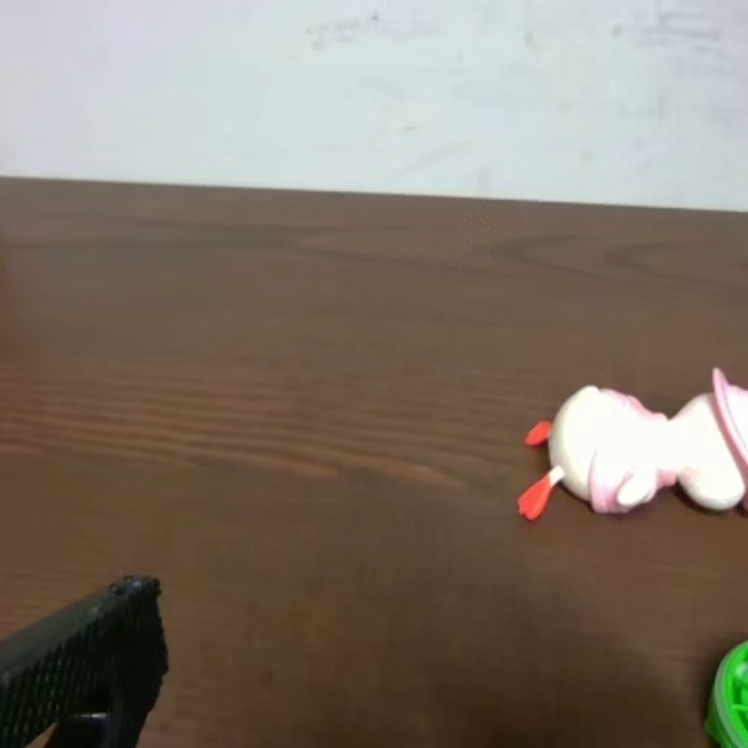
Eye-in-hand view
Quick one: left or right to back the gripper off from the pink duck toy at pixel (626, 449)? left
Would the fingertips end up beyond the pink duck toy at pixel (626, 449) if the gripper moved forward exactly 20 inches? yes
